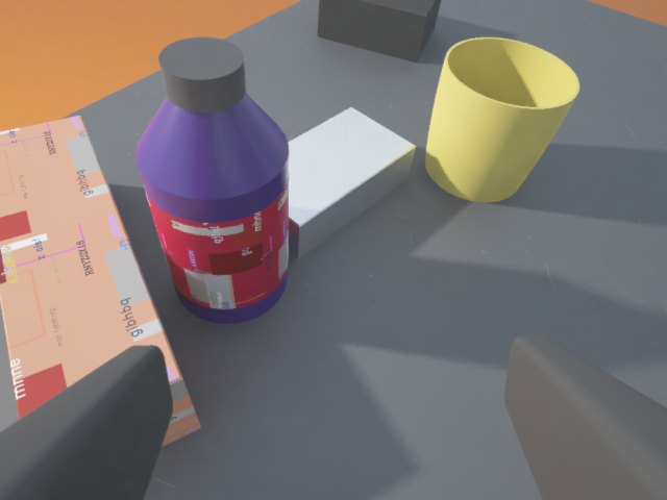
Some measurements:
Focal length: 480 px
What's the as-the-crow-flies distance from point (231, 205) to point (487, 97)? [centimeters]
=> 17 centimetres
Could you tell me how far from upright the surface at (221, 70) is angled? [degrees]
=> 89 deg
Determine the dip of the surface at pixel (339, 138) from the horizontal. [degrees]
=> 0 deg
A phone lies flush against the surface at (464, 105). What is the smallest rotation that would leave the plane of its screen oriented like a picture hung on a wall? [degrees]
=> 1 deg
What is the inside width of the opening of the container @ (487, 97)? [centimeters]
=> 8 centimetres
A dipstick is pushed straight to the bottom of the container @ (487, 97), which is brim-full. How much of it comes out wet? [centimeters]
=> 7 centimetres
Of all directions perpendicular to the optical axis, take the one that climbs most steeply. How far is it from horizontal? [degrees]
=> 40 deg
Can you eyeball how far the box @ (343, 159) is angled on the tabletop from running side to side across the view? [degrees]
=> 47 deg
